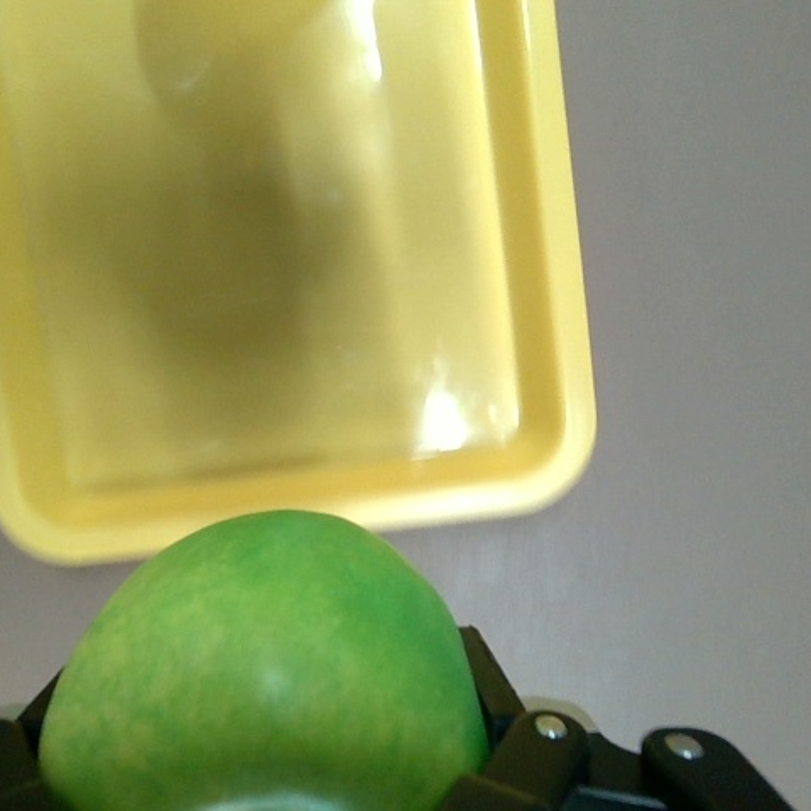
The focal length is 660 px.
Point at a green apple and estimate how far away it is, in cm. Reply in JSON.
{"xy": [276, 666], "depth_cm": 9.8}
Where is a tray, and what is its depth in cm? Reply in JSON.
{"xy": [264, 257], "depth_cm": 29.8}
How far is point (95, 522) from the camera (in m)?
0.287
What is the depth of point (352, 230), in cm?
29.5
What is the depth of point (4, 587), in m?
0.319
